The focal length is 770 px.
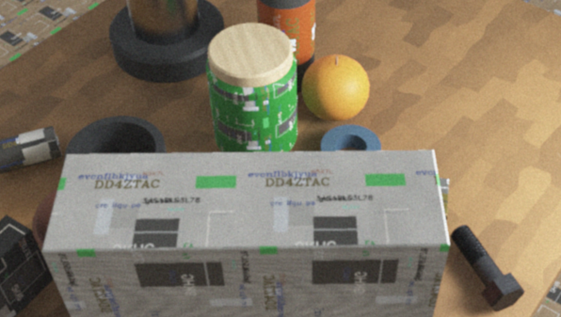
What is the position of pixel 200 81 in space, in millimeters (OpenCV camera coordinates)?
(-90, -87, 874)

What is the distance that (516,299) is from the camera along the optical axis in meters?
0.66

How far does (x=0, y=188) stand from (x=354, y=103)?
1.186 ft

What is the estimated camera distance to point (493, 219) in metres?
0.73

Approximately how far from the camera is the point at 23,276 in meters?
0.66

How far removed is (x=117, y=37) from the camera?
874 millimetres

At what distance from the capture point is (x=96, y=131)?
30.10 inches

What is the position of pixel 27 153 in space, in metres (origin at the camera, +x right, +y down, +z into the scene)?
(-0.248, -0.005, 0.773)

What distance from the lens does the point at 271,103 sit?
72.4 cm

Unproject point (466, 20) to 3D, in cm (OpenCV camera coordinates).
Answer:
(22.7, -16.9, 93.8)

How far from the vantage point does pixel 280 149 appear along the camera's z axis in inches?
30.56

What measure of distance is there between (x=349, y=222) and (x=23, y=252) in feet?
1.27

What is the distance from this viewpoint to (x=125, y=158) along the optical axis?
1.262ft

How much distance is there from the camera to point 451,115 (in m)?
0.83
